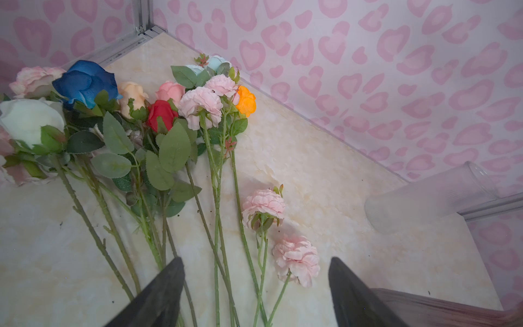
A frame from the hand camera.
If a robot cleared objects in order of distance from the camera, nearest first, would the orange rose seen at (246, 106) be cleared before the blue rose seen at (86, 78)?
no
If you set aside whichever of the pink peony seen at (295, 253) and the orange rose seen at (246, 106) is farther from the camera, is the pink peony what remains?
yes
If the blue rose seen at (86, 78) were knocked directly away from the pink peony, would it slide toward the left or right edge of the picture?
left
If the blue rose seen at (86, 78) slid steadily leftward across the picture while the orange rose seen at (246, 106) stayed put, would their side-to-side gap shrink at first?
no
